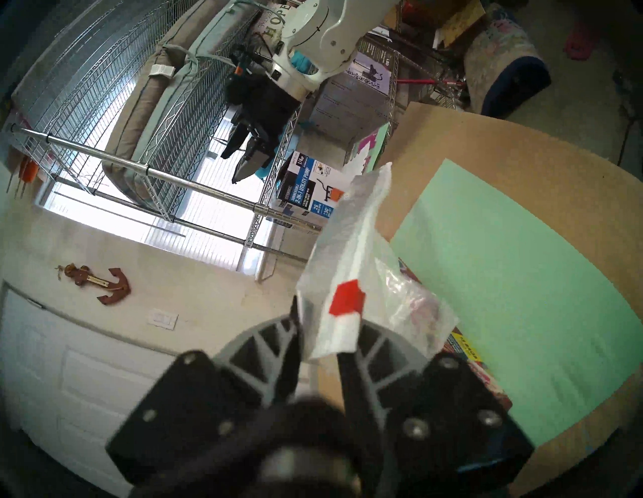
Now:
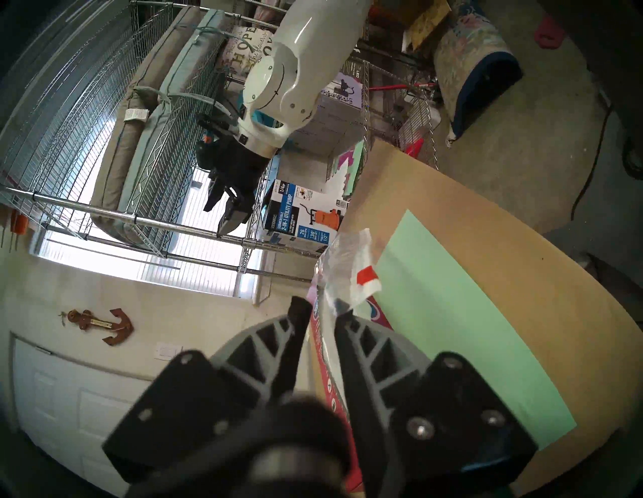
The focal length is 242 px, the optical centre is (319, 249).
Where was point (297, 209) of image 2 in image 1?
[313, 183]
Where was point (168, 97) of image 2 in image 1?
[196, 57]
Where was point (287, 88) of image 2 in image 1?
[330, 25]
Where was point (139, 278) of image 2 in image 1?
[143, 241]
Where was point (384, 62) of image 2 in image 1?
[414, 56]
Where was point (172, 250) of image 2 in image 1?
[180, 215]
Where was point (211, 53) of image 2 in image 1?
[243, 23]
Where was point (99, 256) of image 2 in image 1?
[105, 214]
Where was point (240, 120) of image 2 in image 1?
[275, 56]
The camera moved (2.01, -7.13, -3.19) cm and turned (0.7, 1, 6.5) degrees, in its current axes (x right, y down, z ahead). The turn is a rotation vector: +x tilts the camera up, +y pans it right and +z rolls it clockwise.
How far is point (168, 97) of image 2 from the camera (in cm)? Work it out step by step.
In image 1: (196, 57)
Lens distortion: too large to triangulate
Depth by eye: about 81.5 cm
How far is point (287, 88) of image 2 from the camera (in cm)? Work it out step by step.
In image 1: (330, 25)
Lens distortion: too large to triangulate
Depth by eye: about 32.0 cm
